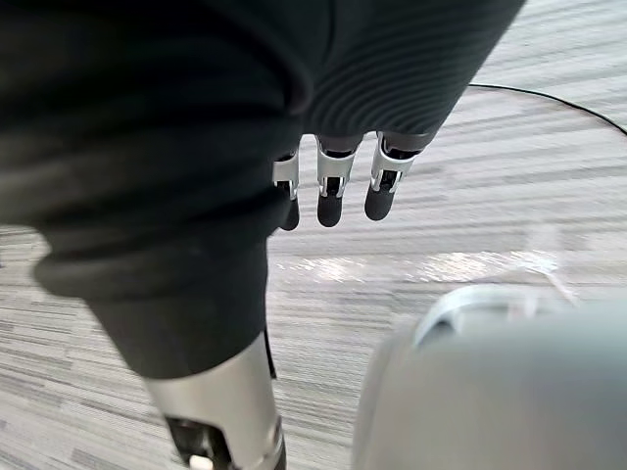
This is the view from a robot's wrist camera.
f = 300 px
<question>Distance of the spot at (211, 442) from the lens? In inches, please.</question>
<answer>2.5in.</answer>
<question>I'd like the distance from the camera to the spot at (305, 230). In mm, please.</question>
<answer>697mm.</answer>
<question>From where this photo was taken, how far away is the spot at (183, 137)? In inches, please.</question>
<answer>1.7in.</answer>
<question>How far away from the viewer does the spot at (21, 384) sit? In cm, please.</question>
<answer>90.0cm.</answer>
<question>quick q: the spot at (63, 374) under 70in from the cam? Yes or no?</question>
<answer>Yes.</answer>
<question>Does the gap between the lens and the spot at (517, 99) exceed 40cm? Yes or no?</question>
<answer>Yes.</answer>
